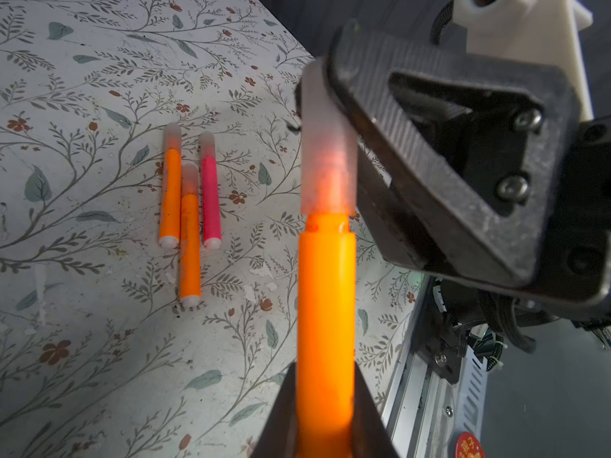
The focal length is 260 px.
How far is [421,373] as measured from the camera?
0.960 ft

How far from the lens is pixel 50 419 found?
0.535 ft

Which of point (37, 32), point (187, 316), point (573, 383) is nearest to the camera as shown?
point (187, 316)

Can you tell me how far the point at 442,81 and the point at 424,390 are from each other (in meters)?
0.319

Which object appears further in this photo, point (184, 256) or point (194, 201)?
point (194, 201)

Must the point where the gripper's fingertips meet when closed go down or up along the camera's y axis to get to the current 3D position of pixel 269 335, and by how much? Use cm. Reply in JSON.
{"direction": "down", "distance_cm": 4.0}

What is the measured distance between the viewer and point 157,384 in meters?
0.190

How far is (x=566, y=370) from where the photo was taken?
1.392 feet

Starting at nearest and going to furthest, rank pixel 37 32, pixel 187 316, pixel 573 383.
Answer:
1. pixel 187 316
2. pixel 37 32
3. pixel 573 383

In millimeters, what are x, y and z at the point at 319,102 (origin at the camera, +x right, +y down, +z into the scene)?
(4, -31, 66)

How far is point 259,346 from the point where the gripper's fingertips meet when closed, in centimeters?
15.2

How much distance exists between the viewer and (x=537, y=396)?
0.361 metres

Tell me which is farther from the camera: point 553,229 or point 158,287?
point 158,287

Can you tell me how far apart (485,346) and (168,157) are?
1.542 ft

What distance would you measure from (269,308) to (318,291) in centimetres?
19.7

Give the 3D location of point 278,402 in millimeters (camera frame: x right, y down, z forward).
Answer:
(-7, 46, 74)

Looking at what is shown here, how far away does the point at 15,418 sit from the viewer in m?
0.158

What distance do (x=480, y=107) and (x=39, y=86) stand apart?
14.12 inches

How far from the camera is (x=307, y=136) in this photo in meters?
0.069

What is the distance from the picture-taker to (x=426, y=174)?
6.5 cm

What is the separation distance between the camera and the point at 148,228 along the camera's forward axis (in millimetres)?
237

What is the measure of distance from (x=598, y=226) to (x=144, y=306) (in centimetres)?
25.7

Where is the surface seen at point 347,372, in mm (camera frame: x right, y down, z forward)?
(11, 35, 66)

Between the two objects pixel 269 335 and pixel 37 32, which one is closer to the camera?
pixel 269 335

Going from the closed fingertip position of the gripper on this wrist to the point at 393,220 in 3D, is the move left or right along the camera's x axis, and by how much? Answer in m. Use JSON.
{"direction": "right", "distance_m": 0.026}

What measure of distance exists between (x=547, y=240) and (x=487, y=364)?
374mm

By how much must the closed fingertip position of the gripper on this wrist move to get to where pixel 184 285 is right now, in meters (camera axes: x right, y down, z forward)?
(-0.103, -0.008, 0.123)
